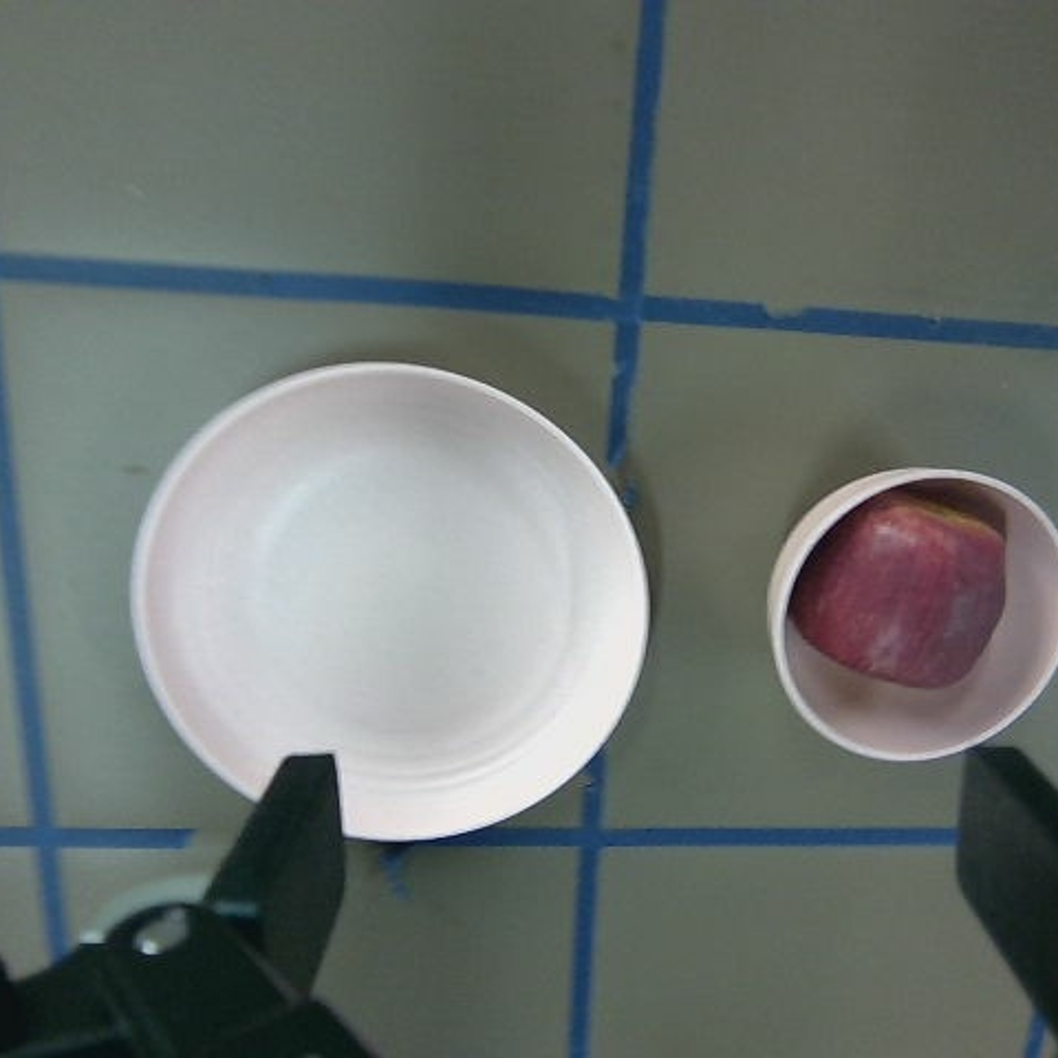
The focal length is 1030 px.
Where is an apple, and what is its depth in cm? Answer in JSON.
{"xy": [900, 589], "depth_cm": 38.8}
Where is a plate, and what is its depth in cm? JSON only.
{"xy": [391, 578], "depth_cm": 42.7}
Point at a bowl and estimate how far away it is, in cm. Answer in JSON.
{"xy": [876, 717], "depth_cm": 43.3}
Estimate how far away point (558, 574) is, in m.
0.434
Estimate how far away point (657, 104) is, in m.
0.387
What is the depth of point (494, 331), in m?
0.406
